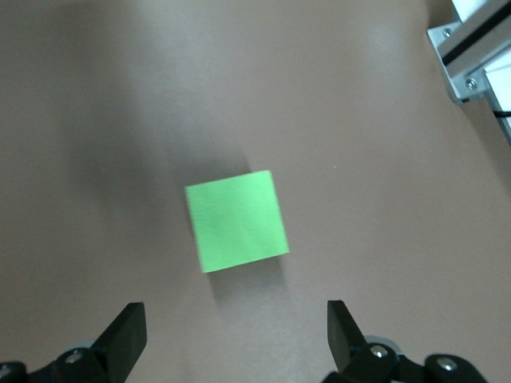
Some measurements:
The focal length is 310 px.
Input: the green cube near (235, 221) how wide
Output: 2.4 in
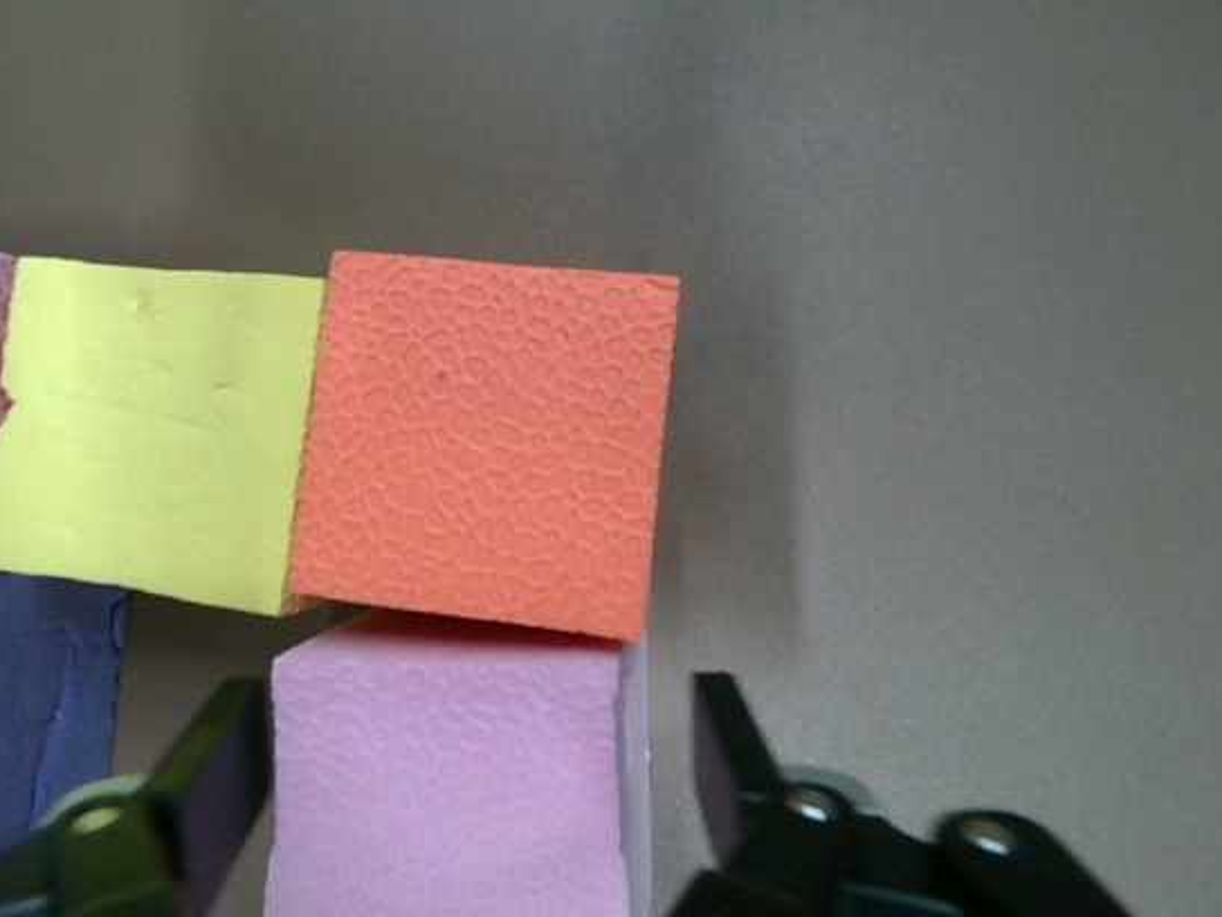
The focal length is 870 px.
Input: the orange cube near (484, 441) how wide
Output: 2.4 in
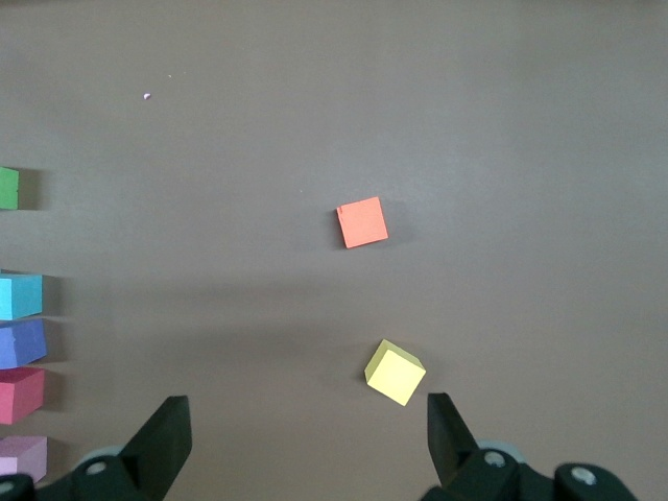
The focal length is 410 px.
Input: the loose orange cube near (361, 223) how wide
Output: 2.4 in
